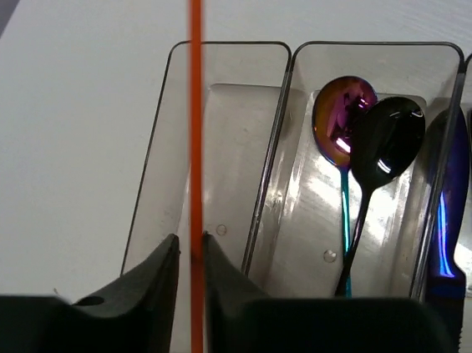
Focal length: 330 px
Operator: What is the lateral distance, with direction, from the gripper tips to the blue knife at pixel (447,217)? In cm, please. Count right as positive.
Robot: +14.6
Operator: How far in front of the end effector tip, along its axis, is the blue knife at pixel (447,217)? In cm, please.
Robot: 3.2
